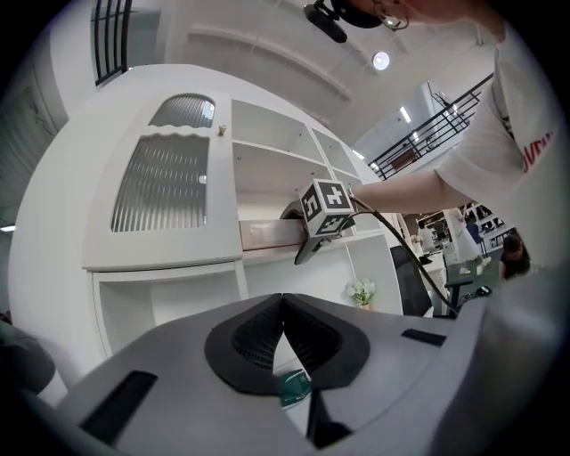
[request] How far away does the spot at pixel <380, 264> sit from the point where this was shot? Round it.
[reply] 59 cm
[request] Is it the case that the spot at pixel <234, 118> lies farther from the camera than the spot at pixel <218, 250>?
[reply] yes
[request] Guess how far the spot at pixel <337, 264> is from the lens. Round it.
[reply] 68 cm
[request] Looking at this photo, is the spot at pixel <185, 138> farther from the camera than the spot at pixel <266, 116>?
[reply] no
